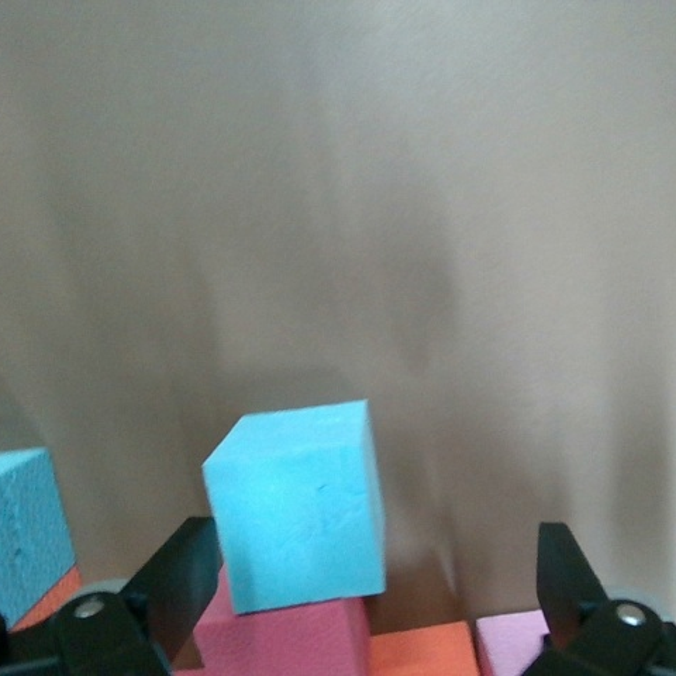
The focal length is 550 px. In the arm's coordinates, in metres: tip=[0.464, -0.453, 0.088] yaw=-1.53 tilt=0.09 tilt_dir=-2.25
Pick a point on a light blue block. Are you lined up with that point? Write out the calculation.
Light blue block: at (290, 478)
Going straight down, the gripper lands at: (378, 481)
Offset right in the picture ≈ -0.031 m
Offset up in the picture ≈ 0.009 m
Picture right, in the arm's axes = (cos(yaw), sin(yaw)) = (cos(-1.53), sin(-1.53)) = (0.041, -0.999)
Picture up, in the arm's axes = (-sin(yaw), cos(yaw)) = (0.999, 0.041)
Move = offset right × picture right + offset up × picture up = -0.031 × (0.041, -0.999) + 0.009 × (0.999, 0.041) = (0.008, 0.031) m
New position = tip + move = (0.464, -0.453) + (0.008, 0.031) = (0.472, -0.422) m
Length of the move = √(0.008² + 0.031²) = 0.032 m
Lined up (within 0.02 m)? 0.032 ≥ 0.02, so no
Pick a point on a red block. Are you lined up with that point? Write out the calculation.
Red block: at (313, 640)
Going straight down, the gripper lands at: (378, 481)
Offset right in the picture ≈ -0.026 m
Offset up in the picture ≈ -0.056 m
Picture right, in the arm's axes = (cos(yaw), sin(yaw)) = (cos(-1.53), sin(-1.53)) = (0.041, -0.999)
Picture up, in the arm's axes = (-sin(yaw), cos(yaw)) = (0.999, 0.041)
Move = offset right × picture right + offset up × picture up = -0.026 × (0.041, -0.999) + (-0.056) × (0.999, 0.041) = (-0.057, 0.024) m
New position = tip + move = (0.464, -0.453) + (-0.057, 0.024) = (0.407, -0.429) m
Length of the move = √((-0.057)² + 0.024²) = 0.062 m
Lined up (within 0.02 m)? 0.062 ≥ 0.02, so no
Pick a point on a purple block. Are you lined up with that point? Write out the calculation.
Purple block: at (510, 640)
Going straight down, the gripper lands at: (378, 481)
Offset right in the picture ≈ 0.059 m
Offset up in the picture ≈ -0.092 m
Picture right, in the arm's axes = (cos(yaw), sin(yaw)) = (cos(-1.53), sin(-1.53)) = (0.041, -0.999)
Picture up, in the arm's axes = (-sin(yaw), cos(yaw)) = (0.999, 0.041)
Move = offset right × picture right + offset up × picture up = 0.059 × (0.041, -0.999) + (-0.092) × (0.999, 0.041) = (-0.089, -0.063) m
New position = tip + move = (0.464, -0.453) + (-0.089, -0.063) = (0.375, -0.516) m
Length of the move = √((-0.089)² + (-0.063)²) = 0.109 m
Lined up (within 0.02 m)? 0.109 ≥ 0.02, so no
